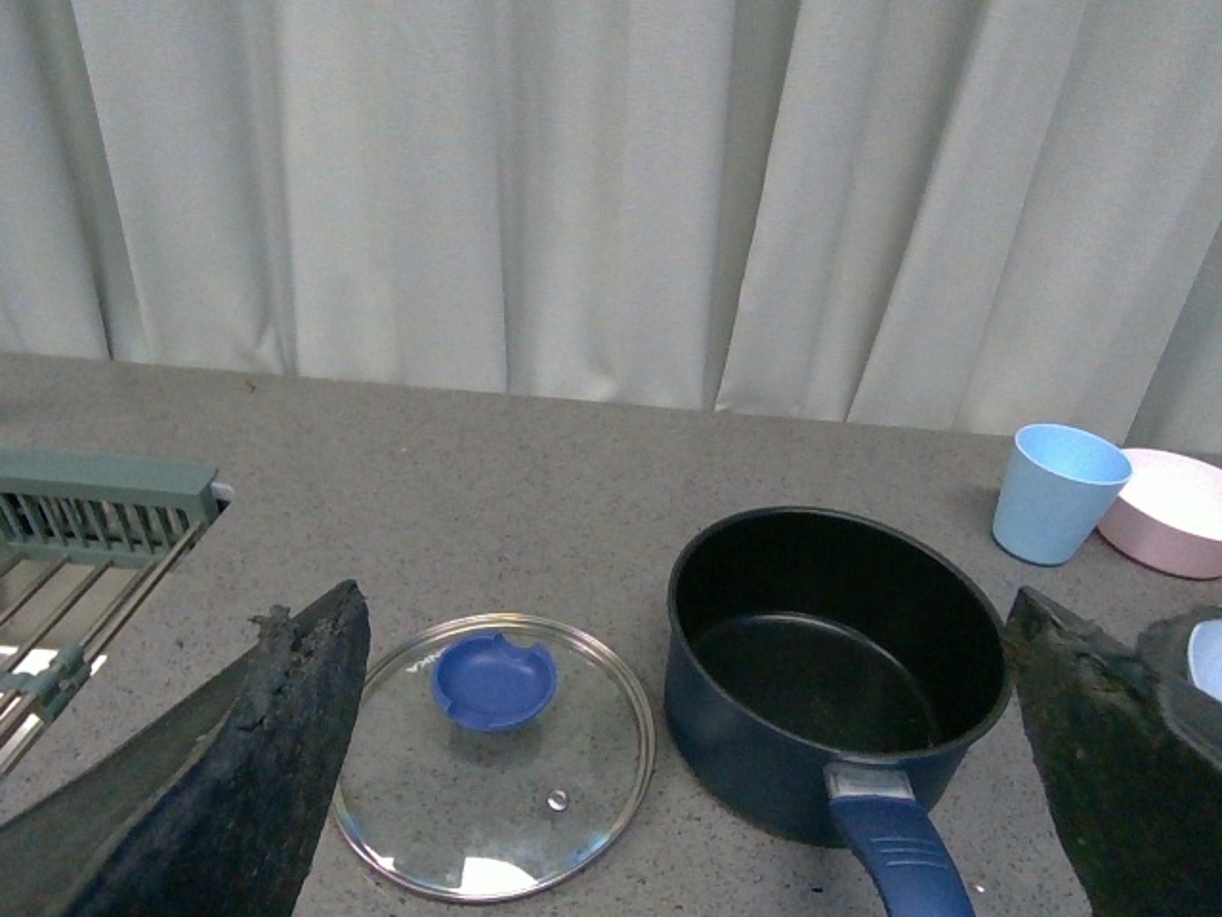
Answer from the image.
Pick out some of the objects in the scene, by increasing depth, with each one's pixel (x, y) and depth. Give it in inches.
- glass pot lid: [493, 757], 15.5 in
- black cooking pot: [829, 677], 17.5 in
- light blue cup: [1060, 480], 20.1 in
- pink bowl: [1167, 518], 23.4 in
- dish rack: [86, 539], 24.4 in

